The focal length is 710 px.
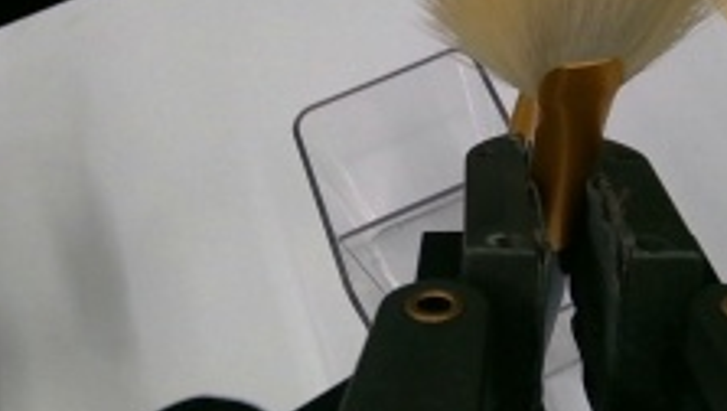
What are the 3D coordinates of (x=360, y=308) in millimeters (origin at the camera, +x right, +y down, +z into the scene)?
(0, 28, 205)

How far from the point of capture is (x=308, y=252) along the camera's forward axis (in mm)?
325

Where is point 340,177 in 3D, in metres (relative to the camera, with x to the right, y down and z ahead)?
(-0.007, -0.009, 0.238)

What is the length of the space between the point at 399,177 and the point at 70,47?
242 millimetres

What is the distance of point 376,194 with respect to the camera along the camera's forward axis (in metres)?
0.249

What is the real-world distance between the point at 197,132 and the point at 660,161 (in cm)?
22.4

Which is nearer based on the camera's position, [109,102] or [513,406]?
[513,406]

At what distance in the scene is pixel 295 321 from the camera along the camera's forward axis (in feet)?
1.028

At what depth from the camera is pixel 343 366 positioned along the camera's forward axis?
30.0 centimetres

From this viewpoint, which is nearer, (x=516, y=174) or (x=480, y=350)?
(x=480, y=350)

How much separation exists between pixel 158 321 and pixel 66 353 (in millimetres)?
41

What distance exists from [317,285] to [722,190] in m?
0.180

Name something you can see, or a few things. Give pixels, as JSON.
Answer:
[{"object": "clear organiser", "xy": [399, 154]}]

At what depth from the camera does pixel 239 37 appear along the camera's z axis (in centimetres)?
38.5

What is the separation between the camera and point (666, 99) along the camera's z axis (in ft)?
1.023

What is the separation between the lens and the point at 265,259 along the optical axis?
0.329m

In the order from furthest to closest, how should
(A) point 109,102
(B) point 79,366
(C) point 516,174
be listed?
(A) point 109,102
(B) point 79,366
(C) point 516,174

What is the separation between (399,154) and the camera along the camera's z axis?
0.822ft
